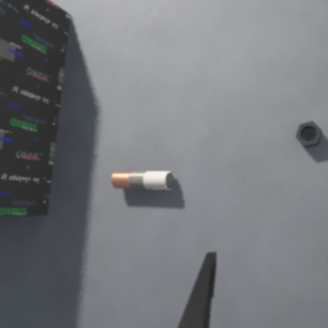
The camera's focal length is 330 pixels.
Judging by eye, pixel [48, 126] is 33.2 cm from the camera.
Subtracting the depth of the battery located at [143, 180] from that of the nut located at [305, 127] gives -5.3 cm.
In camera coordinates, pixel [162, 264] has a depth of 26.8 cm.
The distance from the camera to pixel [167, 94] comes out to 28.5 cm.
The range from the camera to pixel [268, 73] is 24.0 cm.
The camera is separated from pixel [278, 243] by 22.2 cm.
